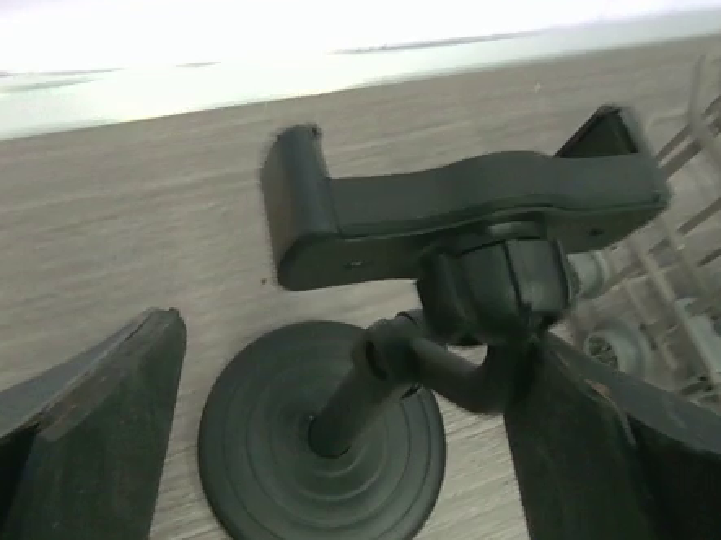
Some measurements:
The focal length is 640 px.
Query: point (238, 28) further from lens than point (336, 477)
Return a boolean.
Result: true
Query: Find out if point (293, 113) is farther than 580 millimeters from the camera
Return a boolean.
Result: false
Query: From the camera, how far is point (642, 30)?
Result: 457 millimeters
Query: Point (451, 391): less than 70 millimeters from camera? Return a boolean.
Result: false
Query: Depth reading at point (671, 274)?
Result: 340 millimeters
